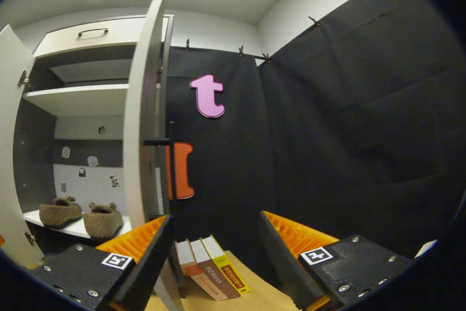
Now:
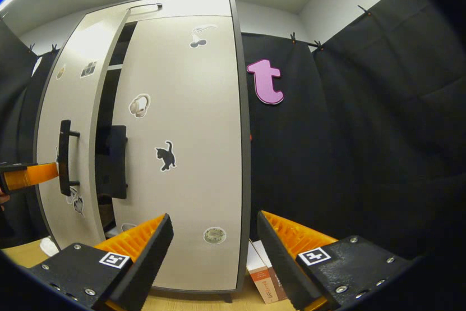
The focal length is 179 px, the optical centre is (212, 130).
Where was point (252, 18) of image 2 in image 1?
[207, 31]
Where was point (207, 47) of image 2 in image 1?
hidden
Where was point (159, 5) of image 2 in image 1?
[105, 30]
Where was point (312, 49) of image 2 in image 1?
[258, 62]
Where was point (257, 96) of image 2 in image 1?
[198, 110]
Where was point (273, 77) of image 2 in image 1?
[216, 92]
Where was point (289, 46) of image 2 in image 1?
[235, 60]
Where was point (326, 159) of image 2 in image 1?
[267, 168]
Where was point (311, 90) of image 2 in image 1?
[252, 102]
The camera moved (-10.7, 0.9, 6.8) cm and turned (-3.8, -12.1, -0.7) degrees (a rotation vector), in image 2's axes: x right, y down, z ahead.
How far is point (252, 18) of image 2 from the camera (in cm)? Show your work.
In image 1: (207, 31)
Lens distortion: too large to triangulate
Estimated depth: about 157.1 cm
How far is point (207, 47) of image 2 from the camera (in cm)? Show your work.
In image 1: hidden, so can't triangulate
Estimated depth: about 35.9 cm
